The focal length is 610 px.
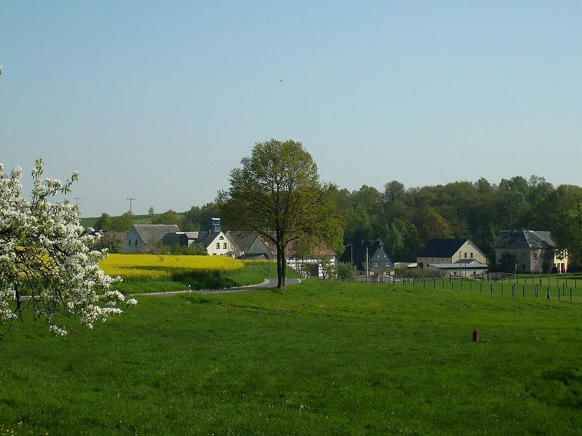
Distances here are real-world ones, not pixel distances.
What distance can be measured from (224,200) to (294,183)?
710 cm

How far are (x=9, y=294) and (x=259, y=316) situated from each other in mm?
27340

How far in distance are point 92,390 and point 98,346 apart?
23.5 ft

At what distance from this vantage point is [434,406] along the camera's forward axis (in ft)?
58.2

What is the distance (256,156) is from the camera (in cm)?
5631

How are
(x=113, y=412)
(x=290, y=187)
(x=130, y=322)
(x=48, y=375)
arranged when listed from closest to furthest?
1. (x=113, y=412)
2. (x=48, y=375)
3. (x=130, y=322)
4. (x=290, y=187)

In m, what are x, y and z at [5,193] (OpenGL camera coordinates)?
(-5.25, 0.45, -10.93)

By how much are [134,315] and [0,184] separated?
23202mm

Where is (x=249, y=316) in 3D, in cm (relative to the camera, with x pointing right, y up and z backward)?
(-254, -598, -3707)

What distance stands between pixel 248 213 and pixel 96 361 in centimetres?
3566

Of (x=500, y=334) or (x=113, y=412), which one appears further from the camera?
(x=500, y=334)

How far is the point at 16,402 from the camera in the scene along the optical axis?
15320mm

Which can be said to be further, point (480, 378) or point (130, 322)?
point (130, 322)

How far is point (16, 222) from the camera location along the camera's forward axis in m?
10.5

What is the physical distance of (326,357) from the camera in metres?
24.6

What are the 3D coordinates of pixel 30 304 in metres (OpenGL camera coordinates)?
(-5.46, -1.81, -12.55)

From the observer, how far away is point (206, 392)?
18795 mm

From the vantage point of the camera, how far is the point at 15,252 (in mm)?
11004

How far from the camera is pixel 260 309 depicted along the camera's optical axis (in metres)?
42.3

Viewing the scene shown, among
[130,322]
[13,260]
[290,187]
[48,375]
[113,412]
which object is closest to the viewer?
[13,260]

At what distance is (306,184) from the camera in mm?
56837

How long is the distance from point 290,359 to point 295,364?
0.95 metres

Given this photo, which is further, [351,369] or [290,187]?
[290,187]
